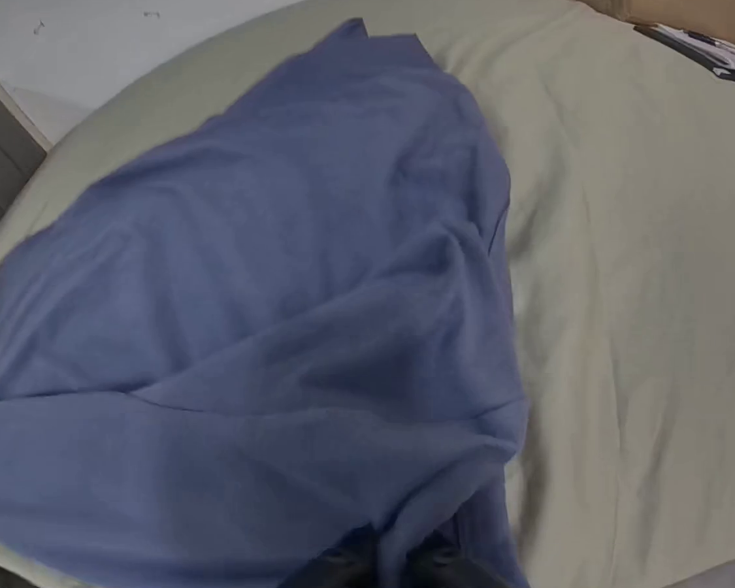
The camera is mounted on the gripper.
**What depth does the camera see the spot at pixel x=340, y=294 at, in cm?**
About 16.4 centimeters.

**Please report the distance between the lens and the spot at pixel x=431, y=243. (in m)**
0.162 meters or so.

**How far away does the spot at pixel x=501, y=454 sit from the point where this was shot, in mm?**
Roughly 109 millimeters.

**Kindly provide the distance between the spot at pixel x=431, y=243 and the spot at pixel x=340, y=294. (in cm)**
Roughly 4.6 centimeters in a straight line.

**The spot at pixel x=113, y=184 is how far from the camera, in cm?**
Approximately 26.9 centimeters.

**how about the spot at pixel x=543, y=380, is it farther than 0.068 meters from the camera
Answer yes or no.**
Yes.

